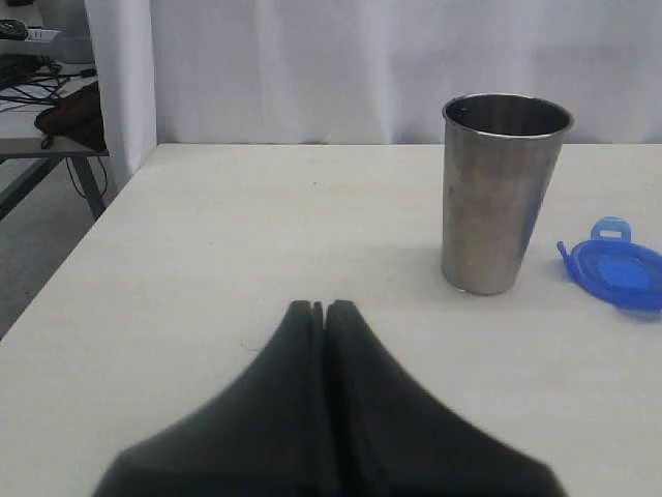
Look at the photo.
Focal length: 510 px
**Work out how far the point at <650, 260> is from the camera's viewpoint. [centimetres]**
Around 43.9 cm.

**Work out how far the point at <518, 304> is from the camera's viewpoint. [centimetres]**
Around 40.2 cm.

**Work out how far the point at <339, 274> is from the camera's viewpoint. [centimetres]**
Around 43.7 cm.

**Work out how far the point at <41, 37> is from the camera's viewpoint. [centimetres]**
Around 102.2 cm.

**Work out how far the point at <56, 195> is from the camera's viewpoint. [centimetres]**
Around 194.9 cm.

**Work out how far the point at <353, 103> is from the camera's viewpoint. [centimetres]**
Around 64.8 cm.

